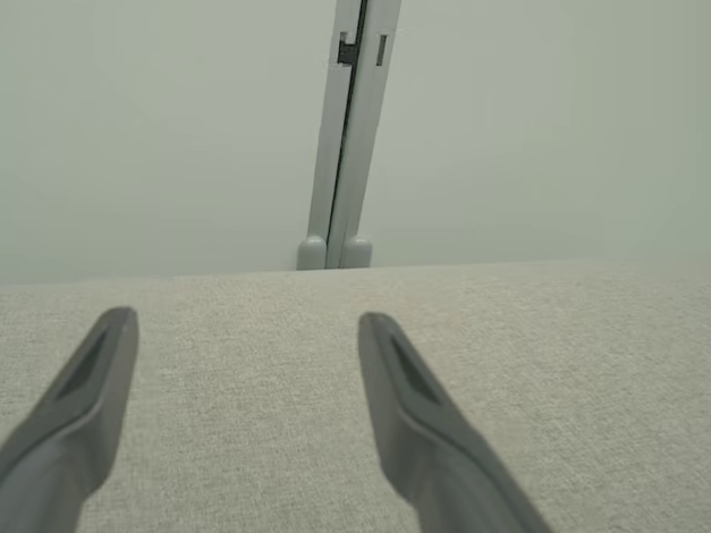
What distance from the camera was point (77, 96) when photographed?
23.22 inches

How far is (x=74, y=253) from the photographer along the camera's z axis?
2.188 feet

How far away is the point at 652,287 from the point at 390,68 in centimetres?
39.6

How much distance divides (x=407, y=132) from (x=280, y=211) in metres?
0.192

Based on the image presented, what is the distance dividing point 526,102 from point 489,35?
0.110 metres

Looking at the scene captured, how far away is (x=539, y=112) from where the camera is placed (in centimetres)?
81.4

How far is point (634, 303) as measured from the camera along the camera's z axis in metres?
0.435

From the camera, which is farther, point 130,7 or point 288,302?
point 130,7

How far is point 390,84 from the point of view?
0.721 m

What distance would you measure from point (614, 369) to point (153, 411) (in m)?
0.254

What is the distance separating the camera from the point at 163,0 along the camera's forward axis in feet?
1.912

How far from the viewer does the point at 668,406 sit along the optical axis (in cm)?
31.6

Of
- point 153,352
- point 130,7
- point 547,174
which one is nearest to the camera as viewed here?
point 153,352

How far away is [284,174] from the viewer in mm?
728

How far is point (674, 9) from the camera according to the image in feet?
2.660

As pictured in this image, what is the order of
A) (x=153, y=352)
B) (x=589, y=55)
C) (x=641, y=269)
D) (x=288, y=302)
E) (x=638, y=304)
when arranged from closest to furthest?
(x=153, y=352) < (x=288, y=302) < (x=638, y=304) < (x=641, y=269) < (x=589, y=55)

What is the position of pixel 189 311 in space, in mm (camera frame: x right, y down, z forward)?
(-101, 26, 328)

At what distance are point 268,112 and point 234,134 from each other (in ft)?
0.161

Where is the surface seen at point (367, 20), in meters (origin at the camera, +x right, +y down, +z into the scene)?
(0.012, -0.289, 0.679)

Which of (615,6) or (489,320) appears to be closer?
(489,320)

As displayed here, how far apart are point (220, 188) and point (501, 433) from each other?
526mm

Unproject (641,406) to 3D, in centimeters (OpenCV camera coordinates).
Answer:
(14.2, 7.1, 31.1)

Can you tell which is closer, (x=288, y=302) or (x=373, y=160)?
(x=288, y=302)
